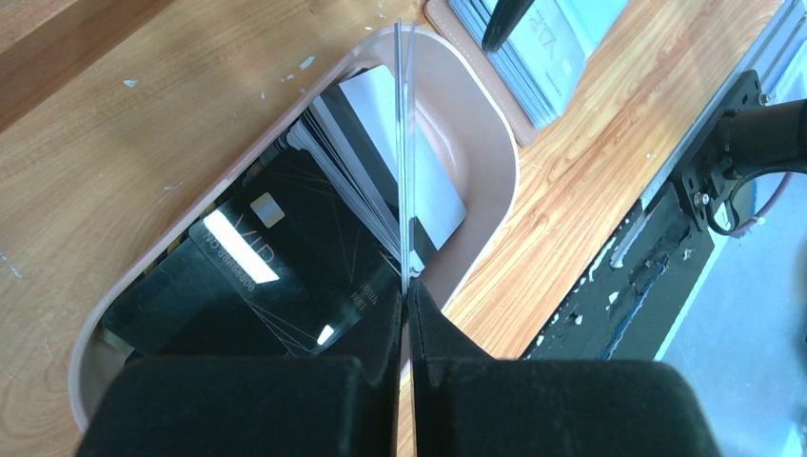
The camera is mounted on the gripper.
Prompt: What lateral offset do the fingertips have to make up to be aligned with the black VIP card near 258,257 in mm?
Response: left: 54

Prompt: For alignment with the oval pinkish tray near 496,143, would you move the gripper left or right?
Response: right

Prompt: I need to line up with the white card near 376,100. How far sideways in mm?
Response: left: 16

Prompt: In gripper-forward terms, how far away is the black VIP card near 258,257 from the tips in mm? Just the number.
Response: 5

Prompt: What's the remaining forward stroke to the white card near 376,100 in mm? Just the number.
Response: 82

